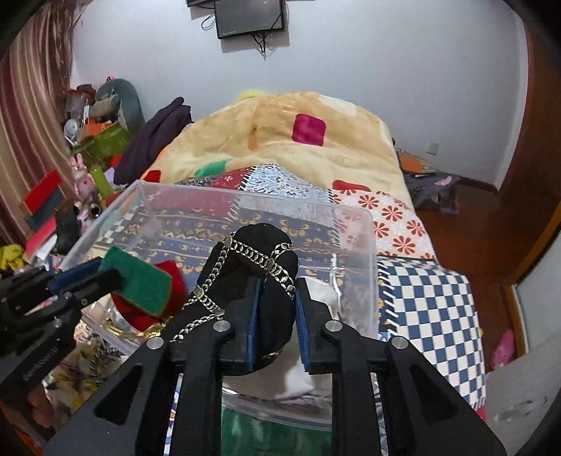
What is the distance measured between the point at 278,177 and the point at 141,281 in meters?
0.288

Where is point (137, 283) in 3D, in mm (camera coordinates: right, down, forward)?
(-104, 39, 139)

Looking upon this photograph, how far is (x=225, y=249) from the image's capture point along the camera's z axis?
5.94 inches

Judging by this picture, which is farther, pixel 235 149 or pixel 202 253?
pixel 235 149

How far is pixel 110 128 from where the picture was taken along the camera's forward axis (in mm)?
1091

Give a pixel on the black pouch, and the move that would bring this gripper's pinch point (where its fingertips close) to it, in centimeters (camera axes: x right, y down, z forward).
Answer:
(252,267), offset (-1.4, -1.5, 0.6)

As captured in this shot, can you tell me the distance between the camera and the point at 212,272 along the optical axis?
0.151 m

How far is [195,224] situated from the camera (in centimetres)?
23.9

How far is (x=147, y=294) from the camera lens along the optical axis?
5.55 inches

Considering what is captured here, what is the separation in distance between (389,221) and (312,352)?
1.115 feet

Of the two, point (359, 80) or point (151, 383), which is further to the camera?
point (359, 80)

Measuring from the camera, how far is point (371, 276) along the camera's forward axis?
0.128 m

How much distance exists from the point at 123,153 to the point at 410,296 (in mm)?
946

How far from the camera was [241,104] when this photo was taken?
1.884 feet

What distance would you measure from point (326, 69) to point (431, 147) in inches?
36.09

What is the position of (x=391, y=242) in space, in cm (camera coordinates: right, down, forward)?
(18.7, 1.6, 31.0)

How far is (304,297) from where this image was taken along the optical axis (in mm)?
99

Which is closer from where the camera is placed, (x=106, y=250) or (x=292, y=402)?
(x=292, y=402)
